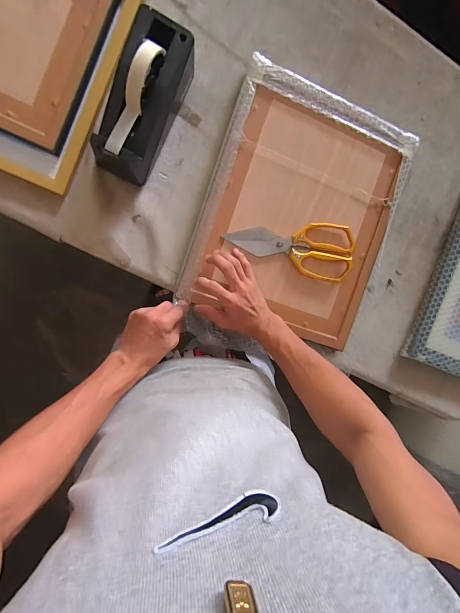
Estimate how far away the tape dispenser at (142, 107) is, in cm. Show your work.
Edge pixels: (173, 21), (116, 176)
Physical span: about 23.5 cm
Span in pixels = sqrt((173 - 116)^2 + (176 - 21)^2) = 165 px
Focal length: about 320 px
Distance from the camera = focal length * physical span / span in pixels = 320 * 23.5 / 165 = 45.6 cm
